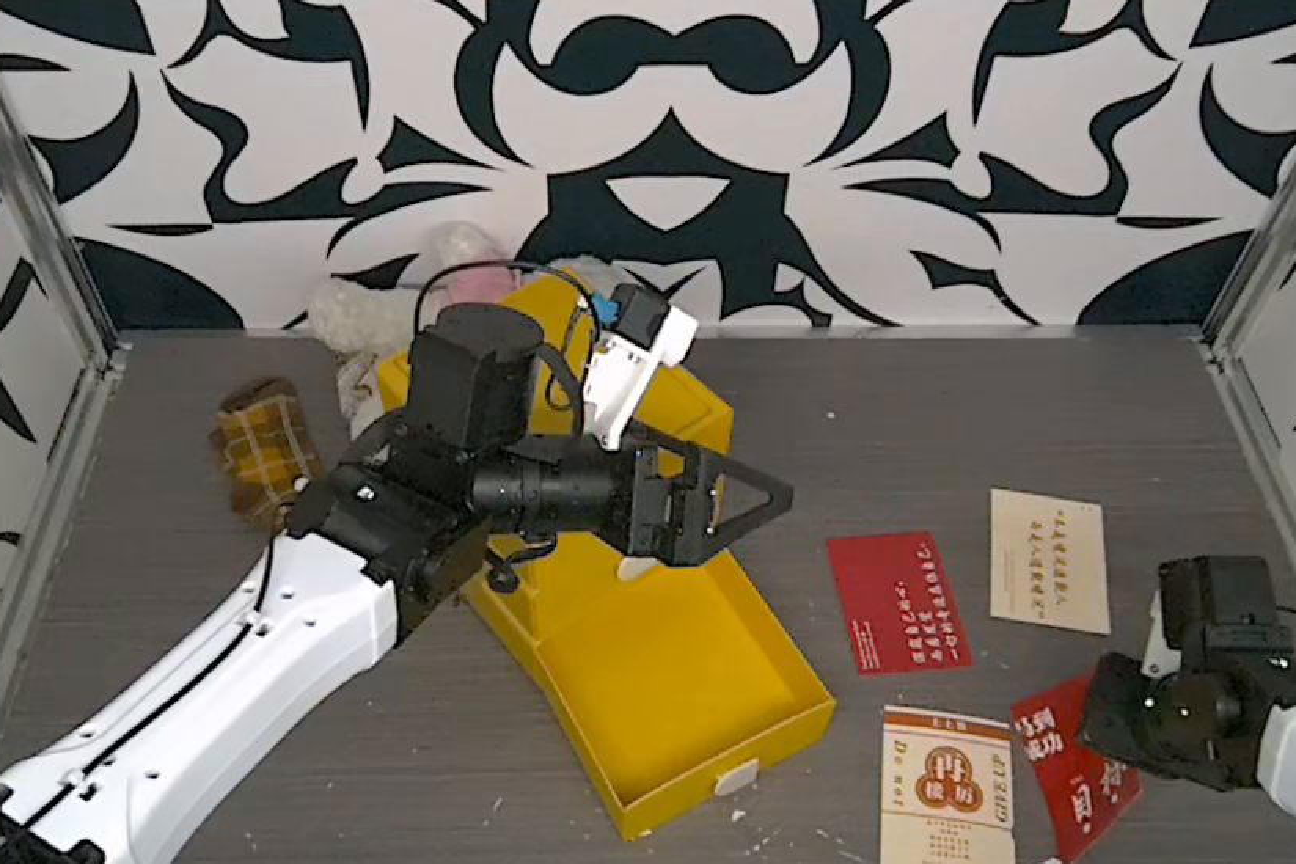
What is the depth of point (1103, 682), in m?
0.81
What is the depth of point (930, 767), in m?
0.93
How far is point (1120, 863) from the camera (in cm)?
84.1
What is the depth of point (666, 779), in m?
0.85
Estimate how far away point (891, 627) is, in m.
1.02
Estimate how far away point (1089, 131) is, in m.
1.10
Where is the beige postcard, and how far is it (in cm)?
(1048, 572), 105.1 cm
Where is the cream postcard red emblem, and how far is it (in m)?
(948, 816), 0.904 m
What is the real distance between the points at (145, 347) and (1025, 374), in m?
0.92
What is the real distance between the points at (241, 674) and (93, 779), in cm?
7.0
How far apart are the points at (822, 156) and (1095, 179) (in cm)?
26.6
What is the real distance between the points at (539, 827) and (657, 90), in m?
0.63
